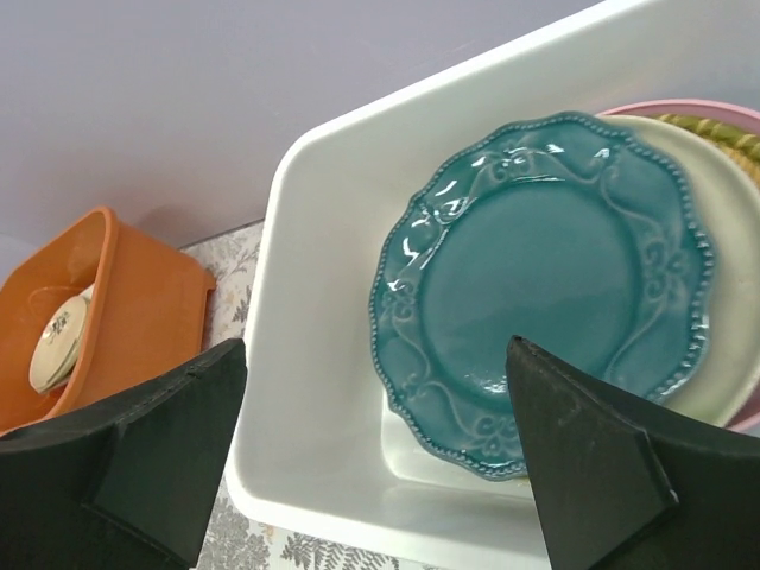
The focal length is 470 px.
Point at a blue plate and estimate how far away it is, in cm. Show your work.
Pixel: (558, 234)
Opposite edges: (379, 373), (692, 203)
Size in the image = √((692 - 379)² + (373 - 203)²) = 356 px
Actual size ≈ 19.4 cm
Distance = focal length · actual size / size in the image = 470 · 19.4 / 356 = 25.6 cm
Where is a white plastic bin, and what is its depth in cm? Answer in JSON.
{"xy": [325, 466], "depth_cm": 34.9}
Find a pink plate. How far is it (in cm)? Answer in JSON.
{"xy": [742, 118], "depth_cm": 23.2}
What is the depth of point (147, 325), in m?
0.56
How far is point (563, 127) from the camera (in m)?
0.26
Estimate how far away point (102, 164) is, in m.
0.59
